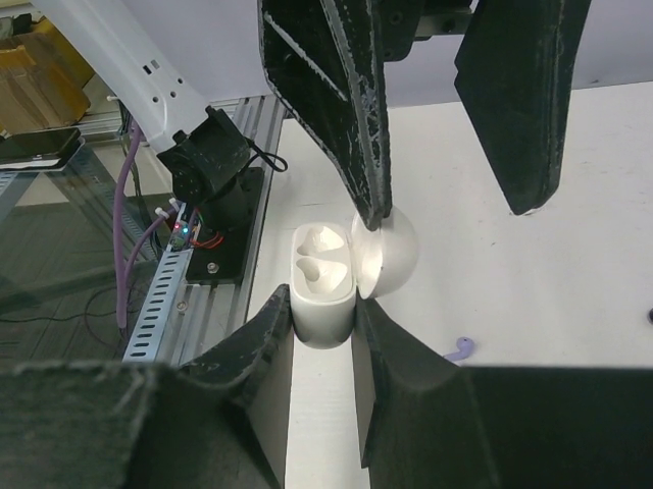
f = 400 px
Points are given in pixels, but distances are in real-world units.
Report the point-to-point distance between the spot at pixel [123, 63] and the spot at pixel [218, 92]. No need to be exact.
15 inches.
what depth is the spot at pixel [464, 186] at
No need to be exact.
20 inches.
Determine whether the spot at pixel [123, 63] or the spot at pixel [383, 208] is closer to the camera.
The spot at pixel [383, 208].
Is distance camera to the spot at pixel [211, 413] smaller than 1 inch? (yes/no)
No.
From the camera, how far is the spot at pixel [488, 108]? No need to be exact.
5 inches.
depth from camera for the spot at pixel [346, 450]
No need to be exact.
13 inches.
Report the depth value at the spot at pixel [218, 92]. No need to be exact.
28 inches.
